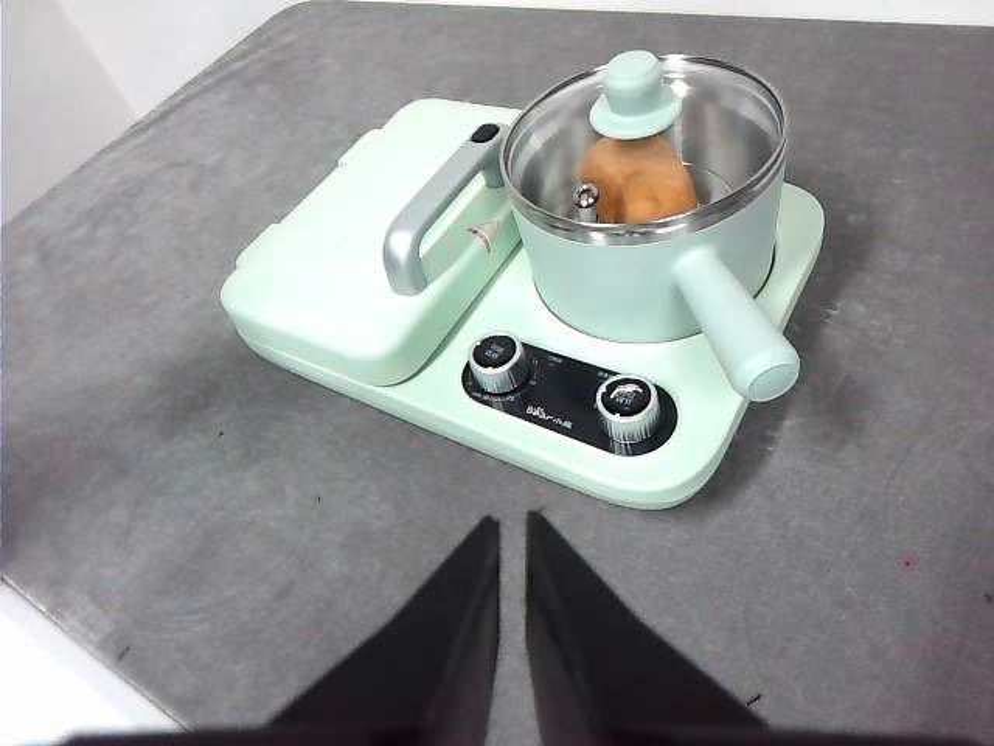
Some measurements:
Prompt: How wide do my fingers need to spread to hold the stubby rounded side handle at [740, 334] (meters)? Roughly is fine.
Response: 0.03 meters.

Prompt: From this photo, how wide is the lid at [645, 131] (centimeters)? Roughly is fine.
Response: 4 centimeters.

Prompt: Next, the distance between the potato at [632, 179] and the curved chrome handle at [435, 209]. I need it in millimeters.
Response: 120 millimeters.

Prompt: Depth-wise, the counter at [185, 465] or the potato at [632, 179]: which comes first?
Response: The potato.

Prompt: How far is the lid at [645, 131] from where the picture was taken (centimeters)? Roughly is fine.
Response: 38 centimeters.

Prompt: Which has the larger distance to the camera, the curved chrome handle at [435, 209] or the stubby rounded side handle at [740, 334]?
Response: The curved chrome handle.

